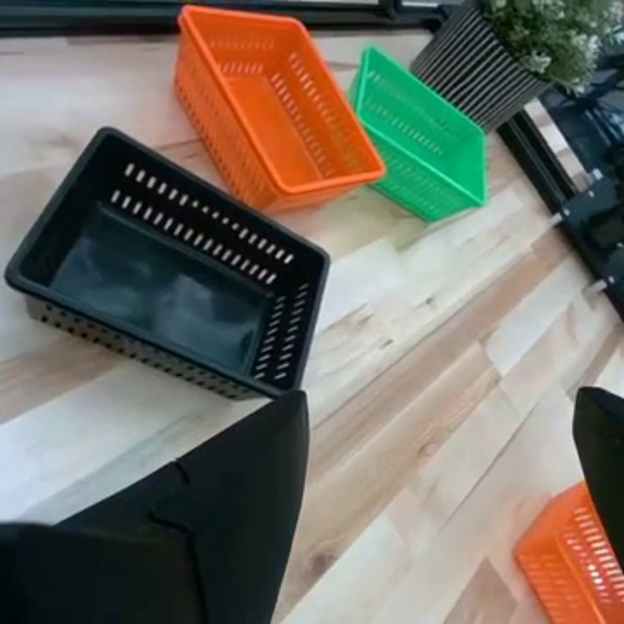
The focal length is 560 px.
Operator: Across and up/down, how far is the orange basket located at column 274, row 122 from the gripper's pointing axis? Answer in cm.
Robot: left: 11.1 / up: 4.9
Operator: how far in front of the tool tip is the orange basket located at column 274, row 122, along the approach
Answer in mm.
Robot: 414
